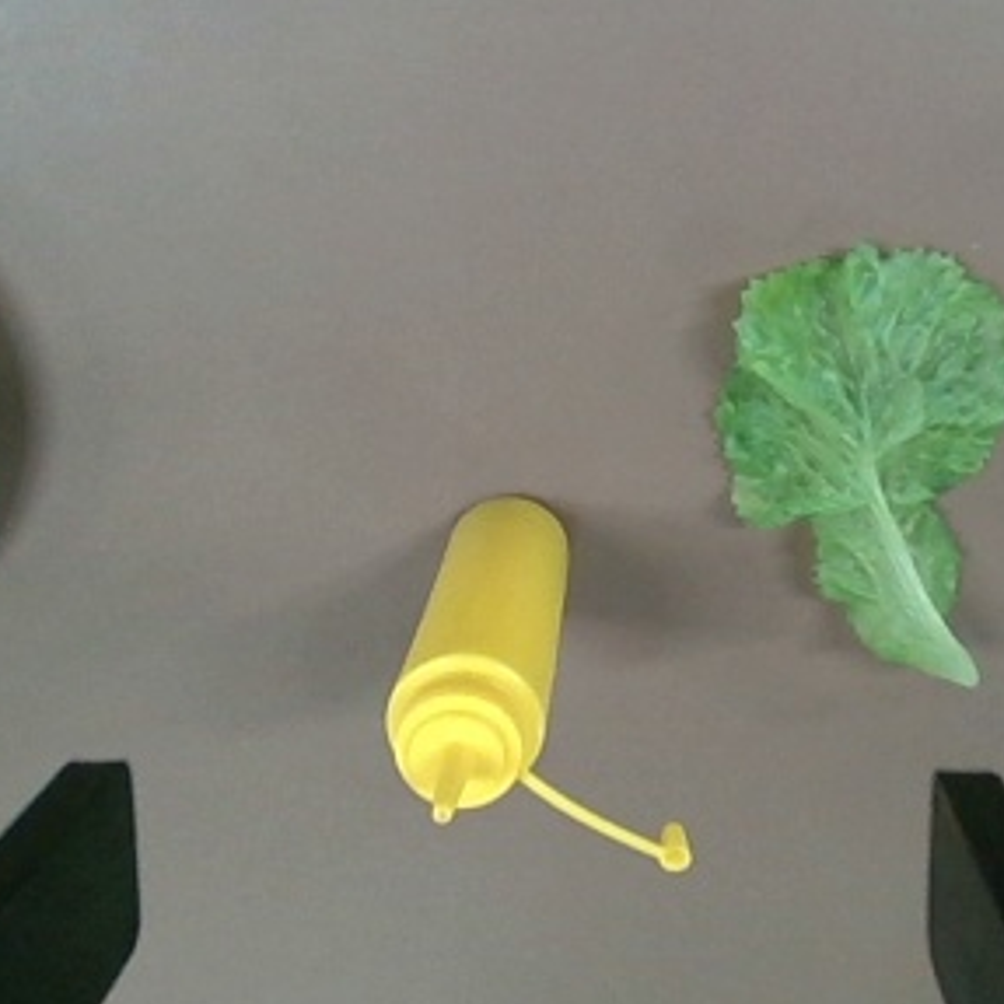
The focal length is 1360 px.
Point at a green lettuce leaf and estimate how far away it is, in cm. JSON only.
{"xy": [879, 358], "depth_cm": 50.1}
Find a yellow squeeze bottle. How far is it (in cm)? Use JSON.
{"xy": [467, 715], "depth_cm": 39.2}
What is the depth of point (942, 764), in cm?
56.1
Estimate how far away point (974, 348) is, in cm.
50.5
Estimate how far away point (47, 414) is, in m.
0.525
